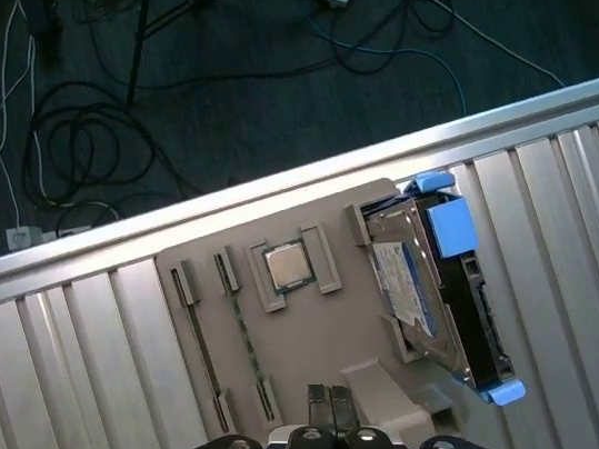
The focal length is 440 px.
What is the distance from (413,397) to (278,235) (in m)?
0.174

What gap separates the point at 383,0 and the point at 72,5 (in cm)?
87.4

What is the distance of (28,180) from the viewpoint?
1209 millimetres

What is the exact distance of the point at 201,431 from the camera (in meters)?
0.362

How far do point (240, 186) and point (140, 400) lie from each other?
199mm

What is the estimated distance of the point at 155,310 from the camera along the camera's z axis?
0.368 meters

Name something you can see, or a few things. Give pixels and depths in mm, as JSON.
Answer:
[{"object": "square chip", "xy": [285, 265], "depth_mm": 356}, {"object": "beige holder plate", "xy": [280, 350], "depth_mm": 361}, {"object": "disk", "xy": [435, 296], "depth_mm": 229}, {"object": "ribbed metal tabletop", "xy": [80, 350], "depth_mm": 363}]

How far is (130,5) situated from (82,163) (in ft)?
1.524

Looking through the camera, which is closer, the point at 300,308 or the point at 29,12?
the point at 300,308

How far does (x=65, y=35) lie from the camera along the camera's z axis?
48.25 inches

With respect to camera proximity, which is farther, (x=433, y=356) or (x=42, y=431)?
(x=42, y=431)

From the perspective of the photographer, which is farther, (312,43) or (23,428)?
(312,43)

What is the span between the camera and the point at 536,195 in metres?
0.384

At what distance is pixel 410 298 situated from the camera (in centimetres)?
27.8

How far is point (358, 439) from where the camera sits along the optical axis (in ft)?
0.371

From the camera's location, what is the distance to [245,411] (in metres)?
0.356

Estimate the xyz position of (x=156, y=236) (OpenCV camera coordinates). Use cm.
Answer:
(-12.2, 1.0, 37.4)

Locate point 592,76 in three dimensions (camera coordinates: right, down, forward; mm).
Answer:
(854, -432, 1271)
